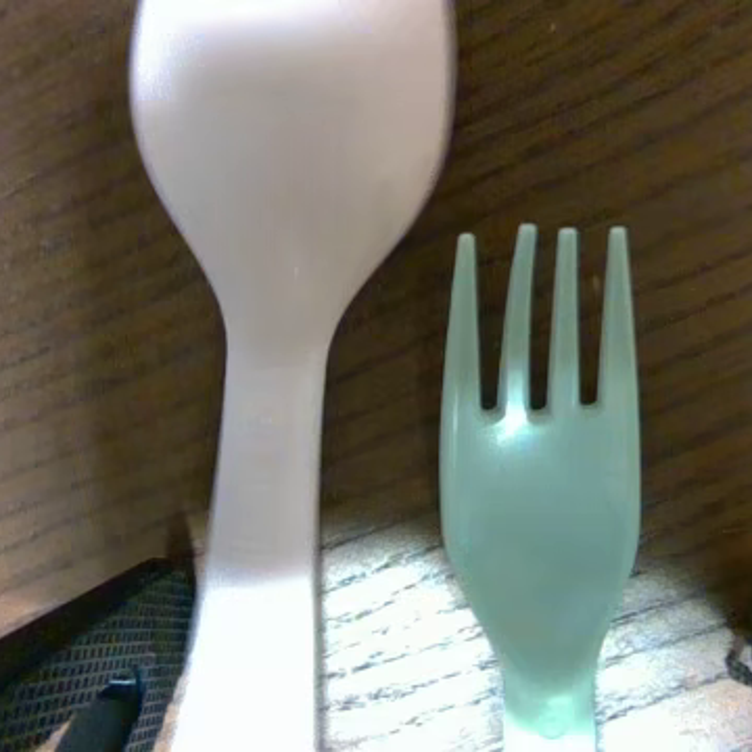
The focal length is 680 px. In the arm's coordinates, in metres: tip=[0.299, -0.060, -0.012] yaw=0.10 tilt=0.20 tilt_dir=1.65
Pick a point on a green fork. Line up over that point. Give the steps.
Green fork: pixel (535, 481)
Spot straight below the gripper: (464, 612)
Error right in the image ≈ 0.008 m
Error up in the image ≈ 0.022 m
Image right, in the arm's axes = (cos(yaw), sin(yaw)) = (cos(0.10), sin(0.10)) = (0.995, 0.100)
Image up, in the arm's axes = (-sin(yaw), cos(yaw)) = (-0.100, 0.995)
Move = error right × image right + error up × image up = 0.008 × (0.995, 0.100) + 0.022 × (-0.100, 0.995) = (0.006, 0.023) m
Goal = tip + move = (0.299, -0.060) + (0.006, 0.023) = (0.305, -0.037) m
Distance to move = √(0.006² + 0.023²) = 0.024 m
Lined up already (within 0.02 m)? 0.024 ≥ 0.02, so no
